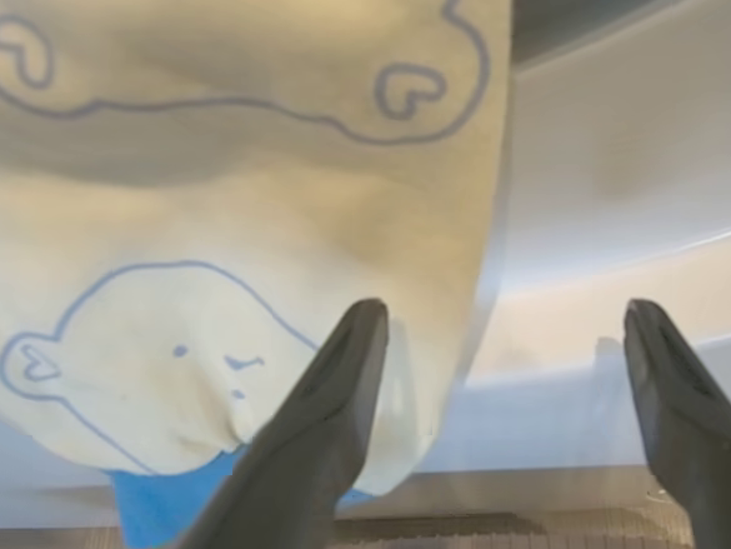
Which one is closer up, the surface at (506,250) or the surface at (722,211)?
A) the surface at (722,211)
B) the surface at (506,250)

A)

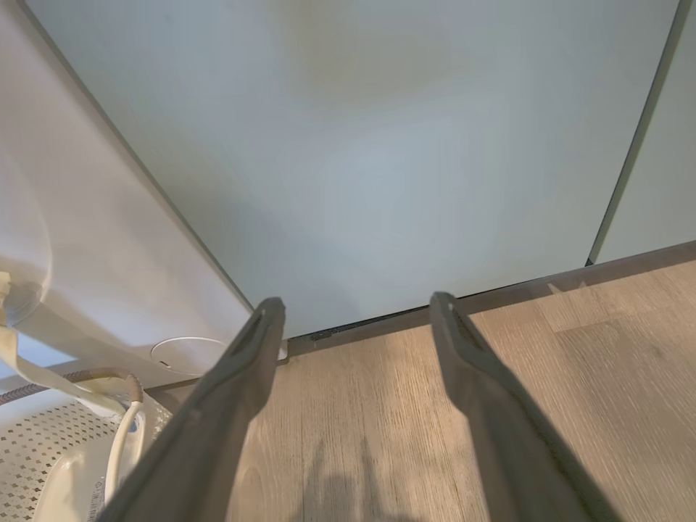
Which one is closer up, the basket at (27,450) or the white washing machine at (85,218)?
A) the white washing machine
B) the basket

A)

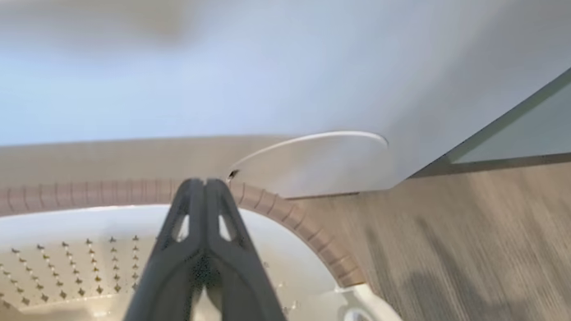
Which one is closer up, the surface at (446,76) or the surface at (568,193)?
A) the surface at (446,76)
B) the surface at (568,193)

A)

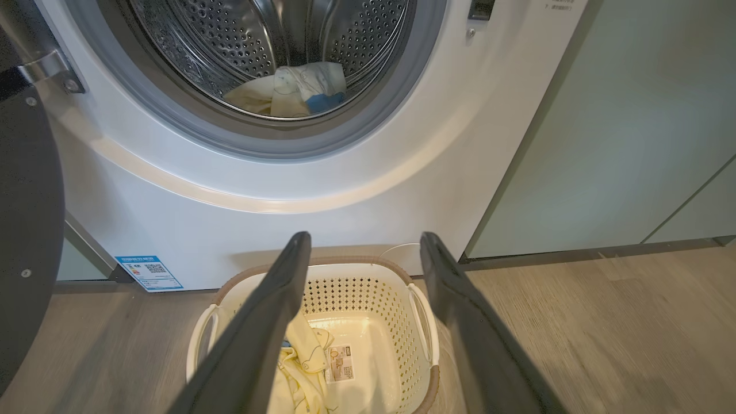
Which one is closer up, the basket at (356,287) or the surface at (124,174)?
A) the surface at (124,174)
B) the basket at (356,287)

A)

